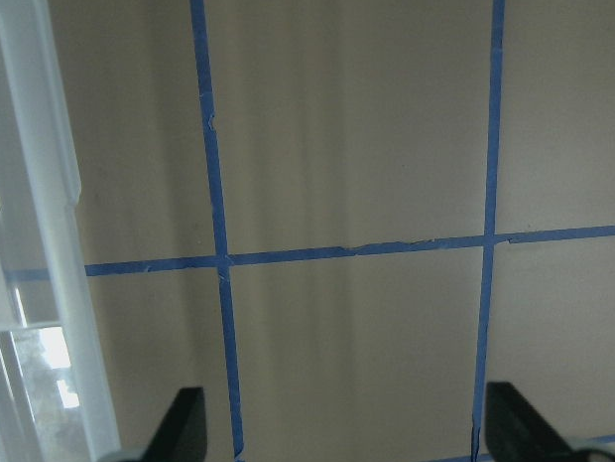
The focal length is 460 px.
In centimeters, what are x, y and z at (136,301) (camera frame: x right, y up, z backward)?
(-14.6, -6.0, -39.4)

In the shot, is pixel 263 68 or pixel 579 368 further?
pixel 579 368

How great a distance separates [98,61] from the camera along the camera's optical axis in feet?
1.115

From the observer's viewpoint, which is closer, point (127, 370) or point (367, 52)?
point (367, 52)

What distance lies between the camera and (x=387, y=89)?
14.61 inches

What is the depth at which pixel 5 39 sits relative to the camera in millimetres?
156

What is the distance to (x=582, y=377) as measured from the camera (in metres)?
0.475

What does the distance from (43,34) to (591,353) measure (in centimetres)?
52.7

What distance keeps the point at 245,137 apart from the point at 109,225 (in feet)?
0.429

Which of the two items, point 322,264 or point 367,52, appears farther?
point 322,264

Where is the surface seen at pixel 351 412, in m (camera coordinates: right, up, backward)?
(0.043, -0.177, -0.451)

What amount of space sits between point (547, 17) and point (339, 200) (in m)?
0.223

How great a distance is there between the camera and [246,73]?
35.5 cm

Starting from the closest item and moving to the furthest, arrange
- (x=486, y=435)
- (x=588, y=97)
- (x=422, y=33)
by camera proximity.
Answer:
1. (x=486, y=435)
2. (x=422, y=33)
3. (x=588, y=97)

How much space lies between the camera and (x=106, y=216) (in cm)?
37.1

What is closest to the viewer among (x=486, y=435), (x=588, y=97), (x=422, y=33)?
(x=486, y=435)

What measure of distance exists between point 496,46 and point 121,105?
300 millimetres

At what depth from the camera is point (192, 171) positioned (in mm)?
370

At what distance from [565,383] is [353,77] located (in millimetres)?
377

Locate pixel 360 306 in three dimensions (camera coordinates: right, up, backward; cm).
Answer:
(4.8, -6.9, -42.1)

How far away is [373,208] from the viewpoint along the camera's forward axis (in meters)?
0.397

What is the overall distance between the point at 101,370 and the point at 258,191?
21.3 centimetres

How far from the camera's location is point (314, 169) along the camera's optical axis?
38.2 centimetres
